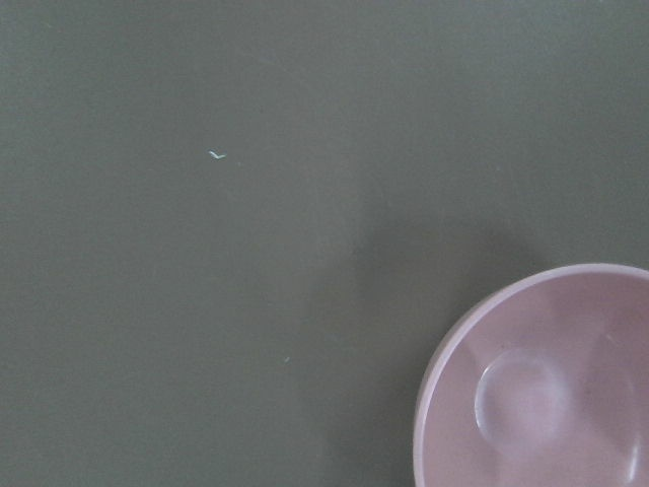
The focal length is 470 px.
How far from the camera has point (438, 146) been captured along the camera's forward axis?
0.787 feet

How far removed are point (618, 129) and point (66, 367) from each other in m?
0.304

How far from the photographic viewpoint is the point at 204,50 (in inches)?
9.39

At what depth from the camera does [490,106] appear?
0.241m

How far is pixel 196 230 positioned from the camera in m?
0.236

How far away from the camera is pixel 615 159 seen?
9.53 inches

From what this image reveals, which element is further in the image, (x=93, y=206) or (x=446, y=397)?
(x=93, y=206)

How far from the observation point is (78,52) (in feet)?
0.777

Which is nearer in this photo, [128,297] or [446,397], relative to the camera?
[446,397]

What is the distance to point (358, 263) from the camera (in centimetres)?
23.7

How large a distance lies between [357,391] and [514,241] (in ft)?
0.359

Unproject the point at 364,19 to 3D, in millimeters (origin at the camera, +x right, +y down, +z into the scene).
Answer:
(20, -116, 241)

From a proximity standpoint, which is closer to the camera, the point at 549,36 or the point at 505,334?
the point at 505,334

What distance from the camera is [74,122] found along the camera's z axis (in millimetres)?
236

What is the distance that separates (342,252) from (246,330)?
2.42 inches

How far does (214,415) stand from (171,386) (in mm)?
26

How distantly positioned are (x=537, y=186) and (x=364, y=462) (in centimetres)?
16.4

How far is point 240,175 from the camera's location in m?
0.237

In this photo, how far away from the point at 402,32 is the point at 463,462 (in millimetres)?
211

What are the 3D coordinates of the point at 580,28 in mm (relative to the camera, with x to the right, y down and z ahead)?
(133, -113, 243)

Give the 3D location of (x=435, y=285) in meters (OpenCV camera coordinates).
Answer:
(0.056, 0.020, 0.238)
